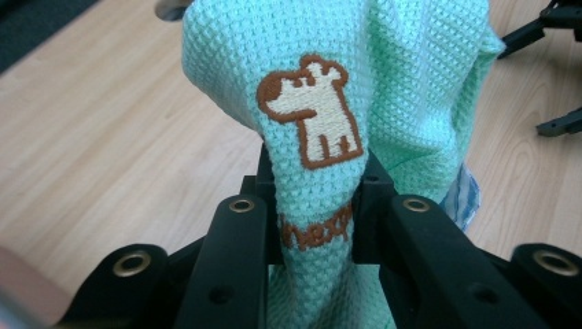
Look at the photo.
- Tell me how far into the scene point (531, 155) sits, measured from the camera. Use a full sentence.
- The distance from the camera to point (531, 155) is 26.4 cm.
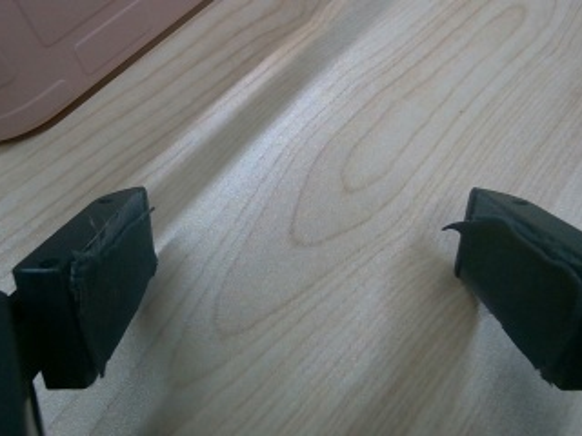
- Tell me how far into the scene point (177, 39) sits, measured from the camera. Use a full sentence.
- The distance from the camera to point (177, 39) is 13.4 cm.
